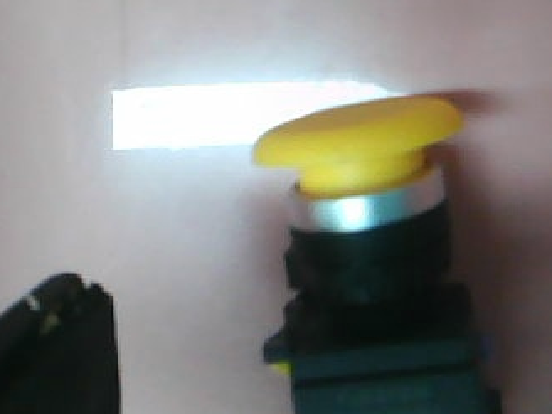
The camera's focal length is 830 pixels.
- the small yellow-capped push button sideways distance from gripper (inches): left 0.2
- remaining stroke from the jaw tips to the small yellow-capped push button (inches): 1.2
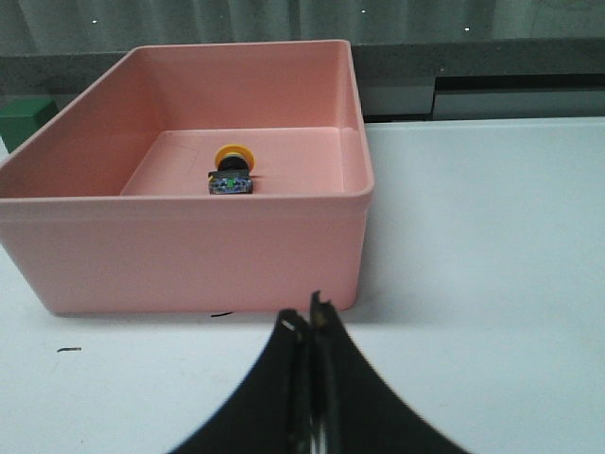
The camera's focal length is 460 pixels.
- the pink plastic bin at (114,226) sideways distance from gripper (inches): left 4.4
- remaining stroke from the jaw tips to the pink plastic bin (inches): 6.1
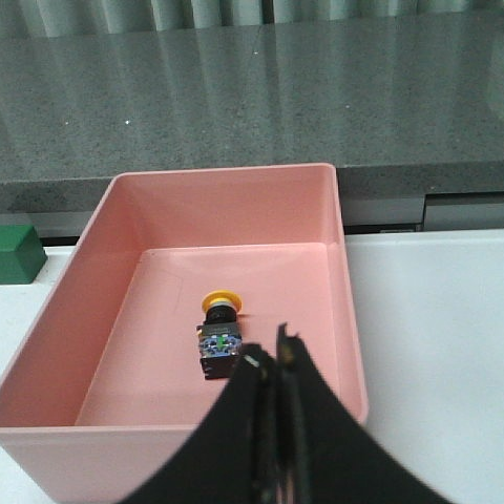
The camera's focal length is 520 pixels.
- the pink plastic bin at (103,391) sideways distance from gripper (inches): left 5.7
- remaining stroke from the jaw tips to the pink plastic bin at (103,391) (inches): 10.8
